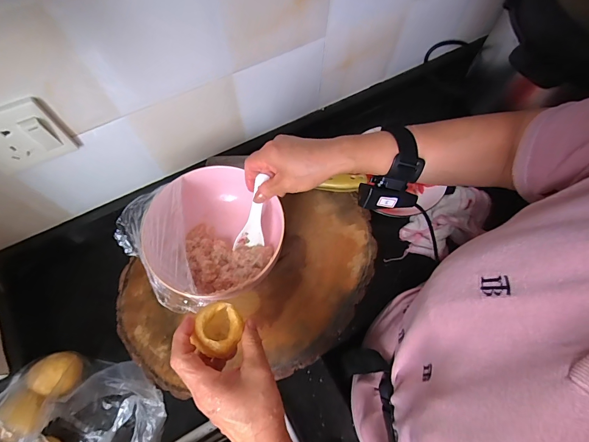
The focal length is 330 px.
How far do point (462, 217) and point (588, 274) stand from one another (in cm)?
40.6

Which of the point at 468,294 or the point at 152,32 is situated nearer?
the point at 468,294

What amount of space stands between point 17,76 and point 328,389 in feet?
1.74

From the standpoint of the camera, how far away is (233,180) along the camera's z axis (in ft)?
1.57

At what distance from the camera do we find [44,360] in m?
0.44

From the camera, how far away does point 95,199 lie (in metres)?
0.52

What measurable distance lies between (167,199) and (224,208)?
8.7 centimetres

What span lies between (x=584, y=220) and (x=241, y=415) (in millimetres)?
287

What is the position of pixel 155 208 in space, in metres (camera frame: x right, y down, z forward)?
(-0.184, -0.016, 0.438)

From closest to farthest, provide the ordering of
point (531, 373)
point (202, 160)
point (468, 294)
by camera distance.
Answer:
1. point (531, 373)
2. point (468, 294)
3. point (202, 160)

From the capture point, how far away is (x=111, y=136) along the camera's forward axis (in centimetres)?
43.8

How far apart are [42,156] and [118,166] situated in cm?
10.4

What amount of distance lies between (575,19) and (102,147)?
0.67 metres

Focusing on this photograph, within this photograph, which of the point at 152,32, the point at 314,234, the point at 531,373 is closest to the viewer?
the point at 531,373

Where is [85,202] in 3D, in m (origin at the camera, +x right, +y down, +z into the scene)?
(-0.325, -0.028, 0.514)

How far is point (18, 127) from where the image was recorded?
0.35 meters

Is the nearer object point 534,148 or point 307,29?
point 534,148

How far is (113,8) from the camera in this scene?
32.1 centimetres

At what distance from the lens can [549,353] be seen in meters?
0.19

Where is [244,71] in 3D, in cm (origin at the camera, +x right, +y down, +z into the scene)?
(-6.8, -20.3, 44.7)

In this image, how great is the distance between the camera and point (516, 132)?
1.119ft

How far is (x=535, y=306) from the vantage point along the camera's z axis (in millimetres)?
200

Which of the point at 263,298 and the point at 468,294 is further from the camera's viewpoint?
the point at 263,298
